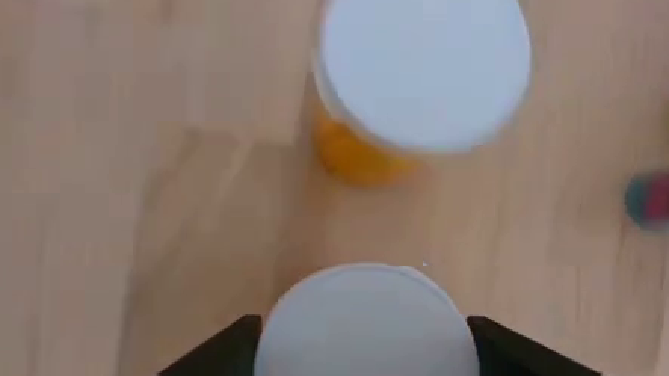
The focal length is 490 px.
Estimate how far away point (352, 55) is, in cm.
10.4
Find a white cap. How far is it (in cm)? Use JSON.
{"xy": [422, 67], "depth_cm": 10.5}
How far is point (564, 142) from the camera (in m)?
0.174
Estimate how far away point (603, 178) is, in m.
0.175
